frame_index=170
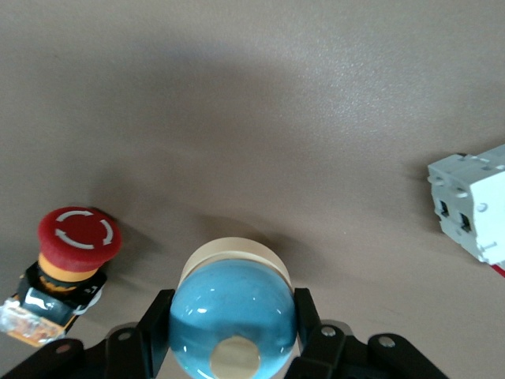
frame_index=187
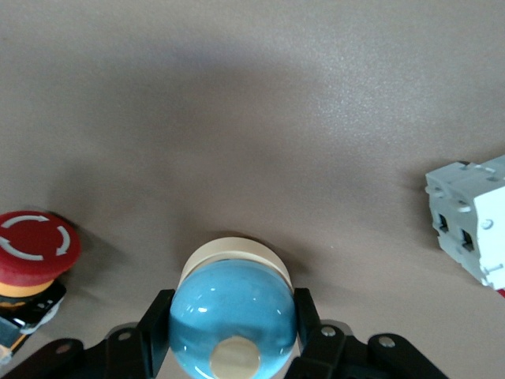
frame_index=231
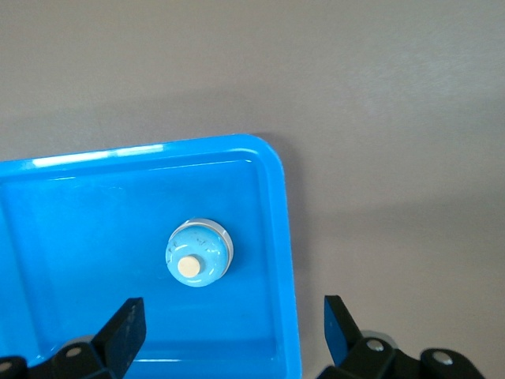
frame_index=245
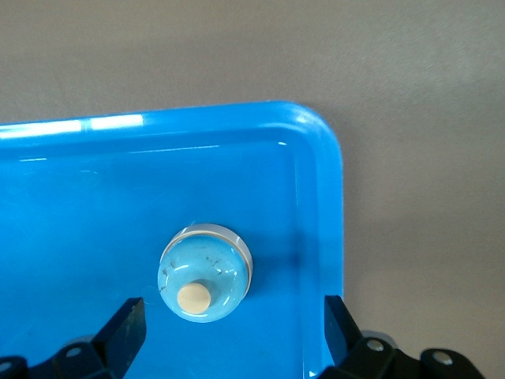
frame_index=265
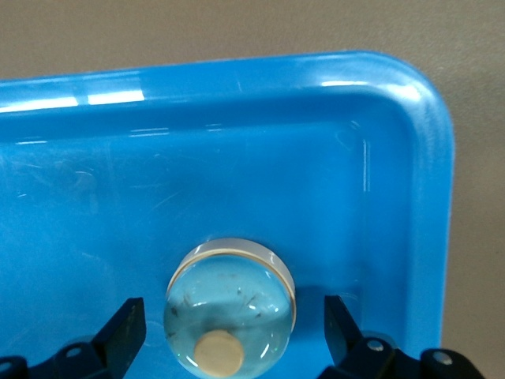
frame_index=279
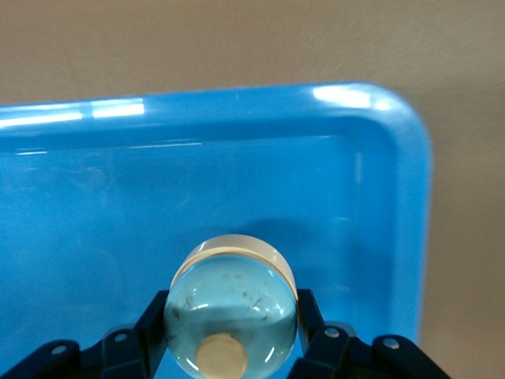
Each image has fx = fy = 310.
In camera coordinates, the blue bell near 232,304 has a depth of 11.6 centimetres.
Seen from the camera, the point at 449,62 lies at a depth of 15.3 centimetres.
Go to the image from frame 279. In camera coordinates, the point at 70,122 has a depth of 13.9 centimetres.
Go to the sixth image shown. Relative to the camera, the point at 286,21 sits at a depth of 15.4 centimetres.
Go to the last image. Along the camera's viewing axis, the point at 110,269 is 19.2 centimetres out.
